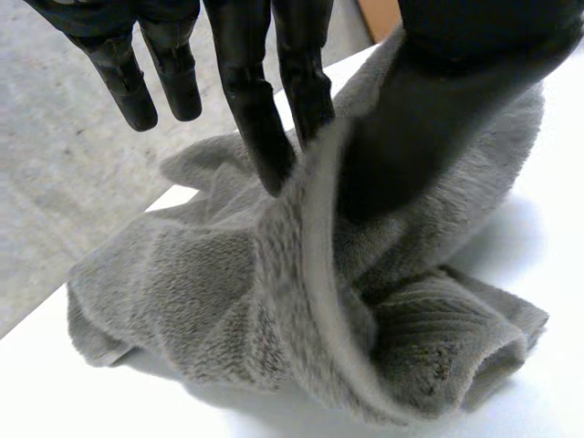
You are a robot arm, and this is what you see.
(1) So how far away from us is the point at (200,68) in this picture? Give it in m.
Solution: 0.78m
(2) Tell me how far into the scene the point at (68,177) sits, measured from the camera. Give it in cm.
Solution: 58cm
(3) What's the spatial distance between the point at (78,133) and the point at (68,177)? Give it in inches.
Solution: 3in
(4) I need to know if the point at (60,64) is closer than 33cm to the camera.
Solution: No
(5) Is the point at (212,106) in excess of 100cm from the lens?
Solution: No
